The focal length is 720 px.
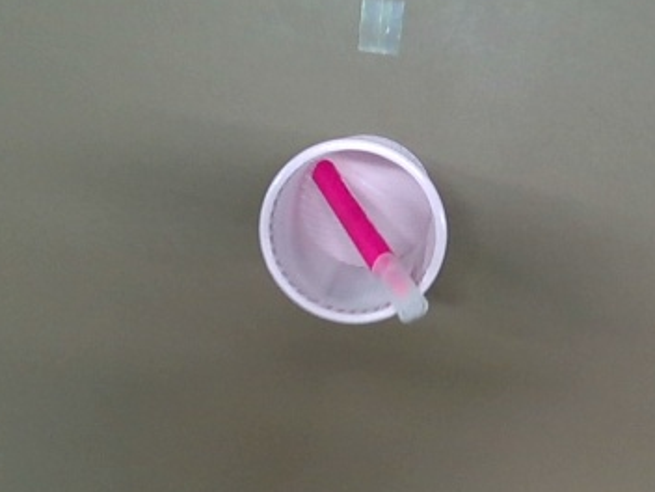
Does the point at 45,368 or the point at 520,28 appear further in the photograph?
the point at 45,368

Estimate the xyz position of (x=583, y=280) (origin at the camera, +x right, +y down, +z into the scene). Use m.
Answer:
(0.162, 0.021, 0.442)

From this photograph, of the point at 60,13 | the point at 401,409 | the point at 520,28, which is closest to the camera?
the point at 520,28

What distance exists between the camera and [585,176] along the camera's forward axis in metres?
0.428

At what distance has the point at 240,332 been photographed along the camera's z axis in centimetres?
47.7

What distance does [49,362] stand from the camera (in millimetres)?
497

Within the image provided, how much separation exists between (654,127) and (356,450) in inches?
11.14

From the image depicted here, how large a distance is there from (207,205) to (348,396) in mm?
152

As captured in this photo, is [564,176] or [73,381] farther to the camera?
[73,381]

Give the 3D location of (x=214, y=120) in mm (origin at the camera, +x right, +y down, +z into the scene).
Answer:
(-65, -73, 448)

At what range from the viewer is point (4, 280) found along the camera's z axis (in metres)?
0.487

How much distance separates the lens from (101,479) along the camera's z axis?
0.513 metres

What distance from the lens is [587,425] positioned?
0.463m

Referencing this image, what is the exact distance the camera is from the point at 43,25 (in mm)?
448

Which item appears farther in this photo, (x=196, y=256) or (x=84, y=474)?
(x=84, y=474)

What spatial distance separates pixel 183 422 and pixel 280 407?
6.7 centimetres

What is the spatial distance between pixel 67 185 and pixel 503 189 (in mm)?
265

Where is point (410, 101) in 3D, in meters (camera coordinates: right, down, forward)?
(0.050, -0.084, 0.431)

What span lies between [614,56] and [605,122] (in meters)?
0.037

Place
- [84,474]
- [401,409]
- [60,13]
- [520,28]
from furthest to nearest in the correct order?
[84,474] > [401,409] > [60,13] > [520,28]

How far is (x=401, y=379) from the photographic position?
1.546 feet

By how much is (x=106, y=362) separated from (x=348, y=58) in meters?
0.250

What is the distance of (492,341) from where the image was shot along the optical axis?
45.8 centimetres
